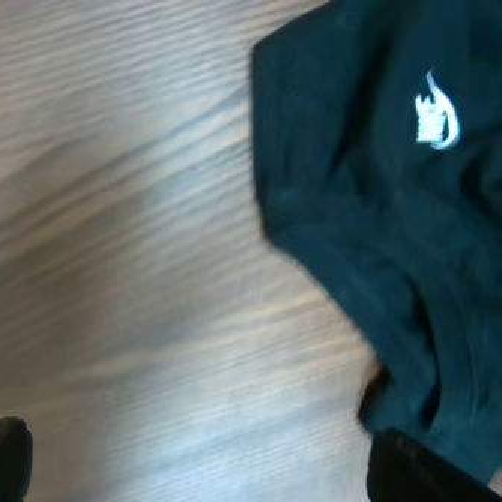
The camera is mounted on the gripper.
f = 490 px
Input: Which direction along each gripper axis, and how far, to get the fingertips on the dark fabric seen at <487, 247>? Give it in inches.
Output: Right: 6.2 in, then down: 1.4 in, then forward: 7.0 in.
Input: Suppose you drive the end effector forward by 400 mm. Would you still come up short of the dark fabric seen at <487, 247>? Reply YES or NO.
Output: NO.
